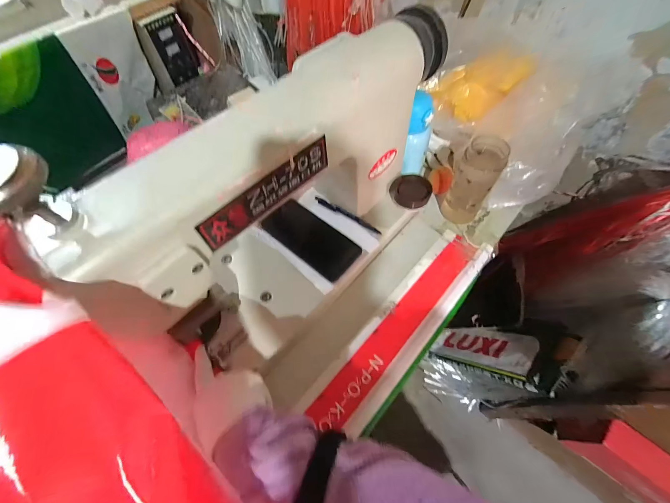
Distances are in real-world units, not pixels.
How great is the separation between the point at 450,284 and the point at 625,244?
441 millimetres

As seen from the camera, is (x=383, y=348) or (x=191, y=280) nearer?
(x=191, y=280)

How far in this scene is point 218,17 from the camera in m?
1.179

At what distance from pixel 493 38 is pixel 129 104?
1407mm

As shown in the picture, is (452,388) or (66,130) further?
(66,130)

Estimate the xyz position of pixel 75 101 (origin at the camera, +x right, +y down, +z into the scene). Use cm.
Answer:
(-99.3, -57.5, 111.9)

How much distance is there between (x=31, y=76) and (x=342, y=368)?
1383mm

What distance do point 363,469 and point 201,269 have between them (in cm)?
22.5

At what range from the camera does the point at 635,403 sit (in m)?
0.470

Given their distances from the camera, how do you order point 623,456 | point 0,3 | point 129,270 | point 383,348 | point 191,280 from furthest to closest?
point 0,3 → point 623,456 → point 383,348 → point 191,280 → point 129,270

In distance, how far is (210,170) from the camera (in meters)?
0.253

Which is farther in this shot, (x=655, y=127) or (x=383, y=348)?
(x=655, y=127)

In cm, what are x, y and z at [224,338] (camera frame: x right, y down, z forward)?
(-15.6, 12.2, 41.3)

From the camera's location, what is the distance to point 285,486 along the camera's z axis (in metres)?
0.242

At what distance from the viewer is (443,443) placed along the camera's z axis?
3.085ft

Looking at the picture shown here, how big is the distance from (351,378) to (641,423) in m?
0.494

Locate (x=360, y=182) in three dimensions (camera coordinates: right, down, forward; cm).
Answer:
(3.9, -10.5, 44.3)

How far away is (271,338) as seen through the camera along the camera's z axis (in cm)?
41.6

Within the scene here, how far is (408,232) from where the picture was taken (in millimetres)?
557

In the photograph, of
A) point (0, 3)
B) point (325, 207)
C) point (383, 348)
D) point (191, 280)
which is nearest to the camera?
point (191, 280)

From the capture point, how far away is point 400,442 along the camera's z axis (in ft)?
3.321

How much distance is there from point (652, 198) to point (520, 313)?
1.323 ft

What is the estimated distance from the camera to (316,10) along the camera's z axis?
761 millimetres
